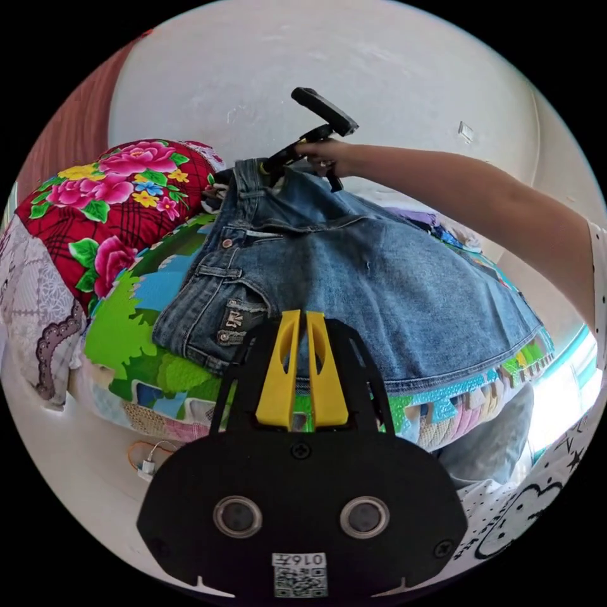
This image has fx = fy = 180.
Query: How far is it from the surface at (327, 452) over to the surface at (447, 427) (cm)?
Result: 29.7
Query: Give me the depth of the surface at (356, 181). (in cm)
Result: 86.8
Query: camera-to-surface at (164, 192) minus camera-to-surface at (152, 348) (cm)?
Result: 17.4
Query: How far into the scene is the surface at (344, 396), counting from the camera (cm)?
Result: 6.9
